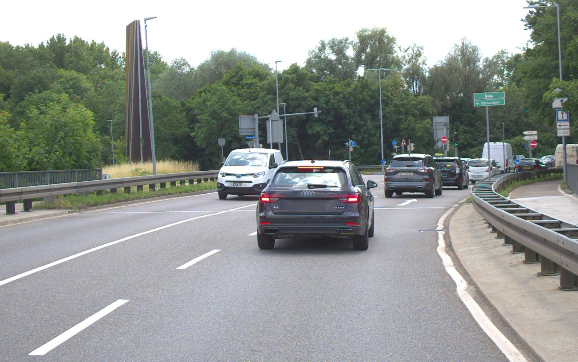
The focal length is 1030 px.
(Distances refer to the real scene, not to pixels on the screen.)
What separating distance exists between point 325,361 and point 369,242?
26.9 feet

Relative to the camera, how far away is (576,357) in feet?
24.3

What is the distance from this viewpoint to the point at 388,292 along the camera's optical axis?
1168cm

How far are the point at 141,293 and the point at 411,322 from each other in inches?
131

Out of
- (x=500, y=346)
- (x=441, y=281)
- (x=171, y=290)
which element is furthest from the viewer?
(x=441, y=281)

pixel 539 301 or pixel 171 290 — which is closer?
pixel 539 301

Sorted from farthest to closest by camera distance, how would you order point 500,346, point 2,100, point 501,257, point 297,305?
point 2,100
point 501,257
point 297,305
point 500,346

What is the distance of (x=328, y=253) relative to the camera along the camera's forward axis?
16.2m

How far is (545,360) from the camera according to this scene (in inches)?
296

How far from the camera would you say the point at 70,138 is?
37.7 metres

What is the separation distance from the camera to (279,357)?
7789 millimetres

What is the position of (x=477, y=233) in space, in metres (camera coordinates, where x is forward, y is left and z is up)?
(18.93, -3.50, -1.03)

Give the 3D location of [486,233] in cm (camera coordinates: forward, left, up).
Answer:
(1866, -361, -101)

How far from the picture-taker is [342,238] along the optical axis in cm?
1611

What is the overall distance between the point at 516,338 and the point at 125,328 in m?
3.37

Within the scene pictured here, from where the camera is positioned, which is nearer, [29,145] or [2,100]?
[29,145]

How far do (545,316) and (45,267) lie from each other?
294 inches

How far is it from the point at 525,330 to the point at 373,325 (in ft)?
4.58

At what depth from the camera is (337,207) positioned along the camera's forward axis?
15.5m

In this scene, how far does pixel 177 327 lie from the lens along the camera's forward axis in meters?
9.22

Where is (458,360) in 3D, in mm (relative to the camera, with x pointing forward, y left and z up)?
(7771, -1296, -1371)

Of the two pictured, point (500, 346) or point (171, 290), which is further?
point (171, 290)

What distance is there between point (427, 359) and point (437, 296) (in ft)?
11.9
